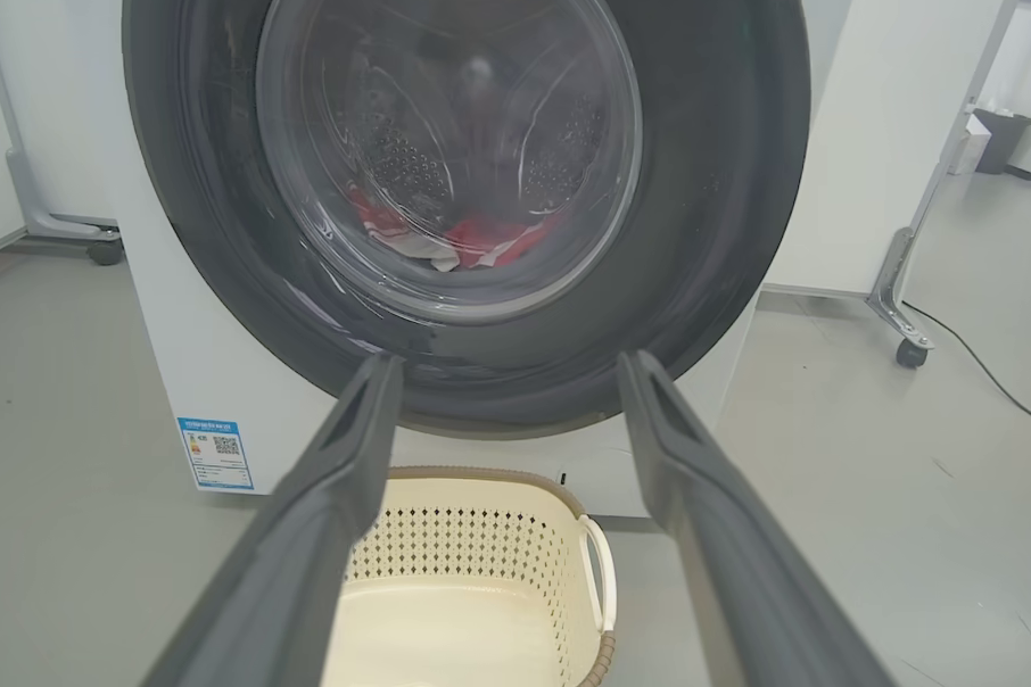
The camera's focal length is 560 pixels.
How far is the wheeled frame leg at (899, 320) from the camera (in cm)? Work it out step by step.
Real span ≈ 22.5 cm
Opposite edges: (888, 249), (906, 366)
Span in pixels = sqrt((906 - 888)^2 + (366 - 249)^2) = 118 px
Depth = focal length * real span / span in pixels = 560 * 22.5 / 118 = 106.8 cm
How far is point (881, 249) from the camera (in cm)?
105.9
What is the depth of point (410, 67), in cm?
45.6
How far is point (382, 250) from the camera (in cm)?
50.4
